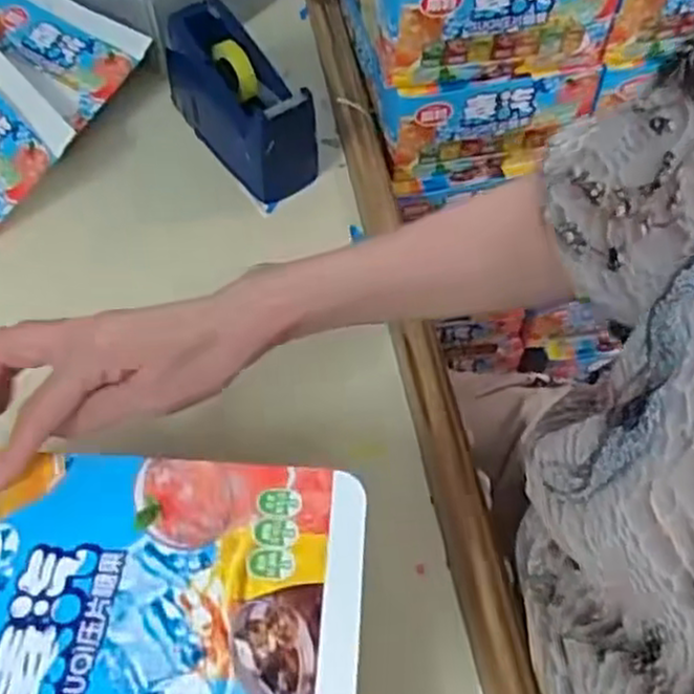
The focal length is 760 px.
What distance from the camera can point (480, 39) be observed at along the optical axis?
1.627 feet

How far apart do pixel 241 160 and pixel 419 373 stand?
8.09 inches

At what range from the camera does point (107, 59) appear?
56.4 cm

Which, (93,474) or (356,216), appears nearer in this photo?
(93,474)

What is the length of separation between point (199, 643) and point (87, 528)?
0.239 ft

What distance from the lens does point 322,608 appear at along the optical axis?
1.046ft

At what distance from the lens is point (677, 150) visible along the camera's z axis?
0.31 meters

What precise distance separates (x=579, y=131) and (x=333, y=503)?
0.23 m

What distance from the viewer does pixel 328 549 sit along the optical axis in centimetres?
33.4

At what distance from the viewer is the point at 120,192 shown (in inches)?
21.48

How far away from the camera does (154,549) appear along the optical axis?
1.090 feet

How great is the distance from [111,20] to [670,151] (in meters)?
0.45

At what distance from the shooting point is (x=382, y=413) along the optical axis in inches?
18.58

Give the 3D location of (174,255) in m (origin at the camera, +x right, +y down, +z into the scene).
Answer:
(-0.130, -0.070, 0.565)

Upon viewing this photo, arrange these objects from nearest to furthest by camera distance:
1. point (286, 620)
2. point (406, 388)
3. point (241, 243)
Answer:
point (286, 620), point (406, 388), point (241, 243)

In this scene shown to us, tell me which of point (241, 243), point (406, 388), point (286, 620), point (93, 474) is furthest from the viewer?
point (241, 243)

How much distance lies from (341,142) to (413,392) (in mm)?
222

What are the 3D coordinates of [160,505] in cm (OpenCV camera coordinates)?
(-8.3, 7.0, 34.5)

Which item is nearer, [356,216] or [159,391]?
[159,391]

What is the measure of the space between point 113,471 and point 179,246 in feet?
0.80

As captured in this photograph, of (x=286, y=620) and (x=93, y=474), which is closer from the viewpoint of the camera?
(x=286, y=620)

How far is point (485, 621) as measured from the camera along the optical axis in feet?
1.33

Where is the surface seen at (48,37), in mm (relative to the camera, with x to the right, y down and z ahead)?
(-239, -247, 582)
